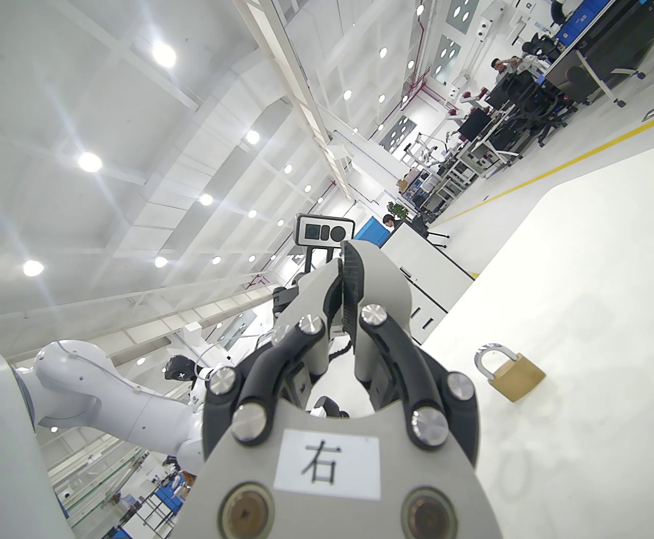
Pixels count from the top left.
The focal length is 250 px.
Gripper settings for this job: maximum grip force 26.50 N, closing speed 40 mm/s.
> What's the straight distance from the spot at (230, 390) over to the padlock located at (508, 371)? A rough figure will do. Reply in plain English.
I'd say 1ft.
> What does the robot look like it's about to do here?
Pick up a padlock
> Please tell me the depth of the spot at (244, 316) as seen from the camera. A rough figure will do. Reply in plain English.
Approximately 21ft.
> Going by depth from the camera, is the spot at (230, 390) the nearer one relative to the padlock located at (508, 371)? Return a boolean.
True
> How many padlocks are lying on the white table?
There is one padlock on the table.
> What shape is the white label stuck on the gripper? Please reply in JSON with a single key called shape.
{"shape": "rectangular"}
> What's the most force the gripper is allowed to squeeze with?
The maximum grip force is 26.50 N.
